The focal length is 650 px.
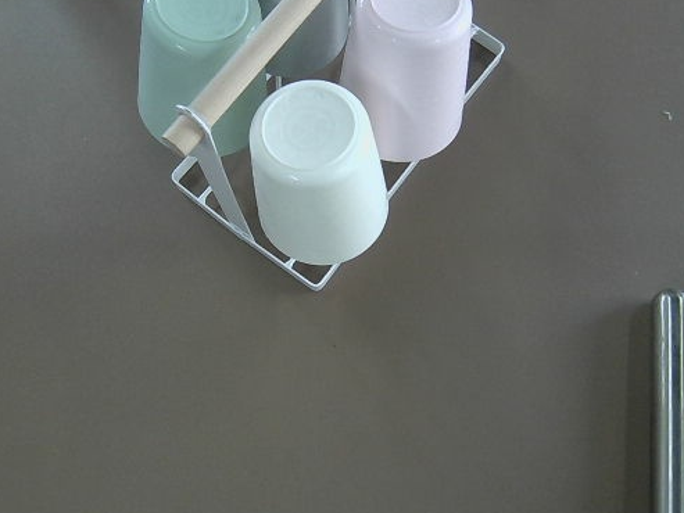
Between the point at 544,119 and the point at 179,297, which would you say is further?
the point at 544,119

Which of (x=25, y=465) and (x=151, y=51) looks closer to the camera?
(x=151, y=51)

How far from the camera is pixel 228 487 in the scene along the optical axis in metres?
0.411

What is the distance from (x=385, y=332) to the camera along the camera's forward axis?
43.9 centimetres

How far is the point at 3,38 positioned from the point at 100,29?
2.96 inches

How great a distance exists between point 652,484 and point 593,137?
0.241m

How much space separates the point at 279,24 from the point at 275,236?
110 mm

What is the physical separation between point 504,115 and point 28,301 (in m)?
0.365

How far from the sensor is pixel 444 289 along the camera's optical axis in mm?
447

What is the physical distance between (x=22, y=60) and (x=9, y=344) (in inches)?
8.58

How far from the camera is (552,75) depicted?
0.491m

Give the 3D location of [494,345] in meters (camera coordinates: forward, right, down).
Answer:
(0.437, 0.103, 0.061)

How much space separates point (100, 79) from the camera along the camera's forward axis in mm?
487

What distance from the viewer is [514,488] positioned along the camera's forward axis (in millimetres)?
413

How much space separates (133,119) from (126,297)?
0.441 feet

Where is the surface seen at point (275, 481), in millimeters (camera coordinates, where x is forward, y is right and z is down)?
(412, -43, 146)

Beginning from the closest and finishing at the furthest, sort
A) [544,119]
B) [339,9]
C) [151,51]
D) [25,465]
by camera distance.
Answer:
[151,51] < [339,9] < [25,465] < [544,119]

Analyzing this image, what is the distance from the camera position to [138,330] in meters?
0.437

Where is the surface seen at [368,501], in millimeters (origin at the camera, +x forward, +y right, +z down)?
(409, 17, 157)

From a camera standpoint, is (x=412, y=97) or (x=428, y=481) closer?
(x=412, y=97)

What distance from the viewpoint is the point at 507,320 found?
0.442 meters

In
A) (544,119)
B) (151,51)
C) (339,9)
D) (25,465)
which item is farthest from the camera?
(544,119)

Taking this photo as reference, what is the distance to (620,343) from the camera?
0.438m
